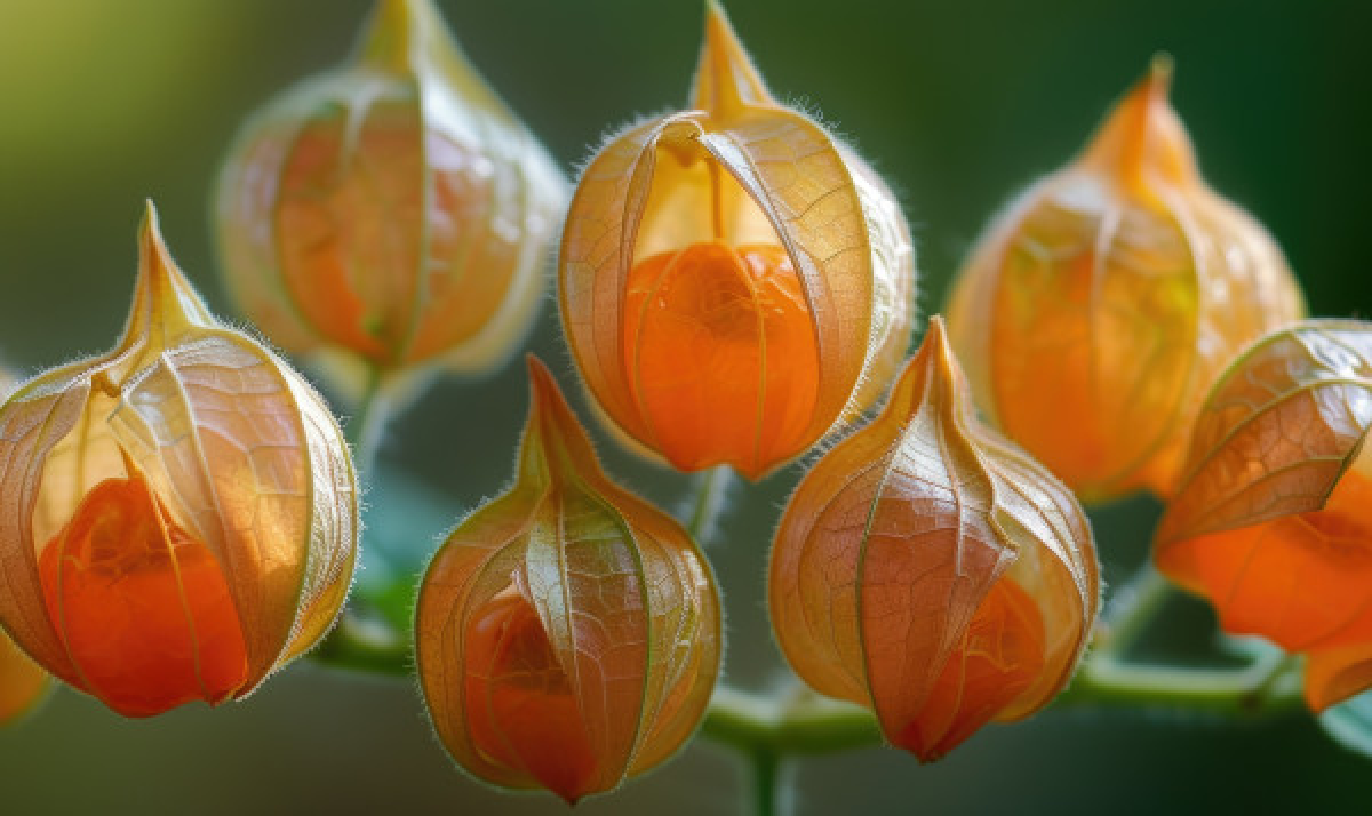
> How far back from the lens is the lantern-shaped husk at 568,625?
Roughly 24.1 centimetres.
> How far away does point 1041,682 sit from the point where this was shot?
25.0 centimetres from the camera.
> What's the 3D distance the lantern-shaped husk at 568,625 to point 1155,277?
9.0 centimetres
> I'd like the distance from the camera to point 547,526.
I'd estimate 24.9 centimetres.
> Which is further off, point 1155,277 or point 607,504?
Probably point 1155,277.
> How far does point 1041,682 sit from point 547,526?
It's about 5.1 centimetres.
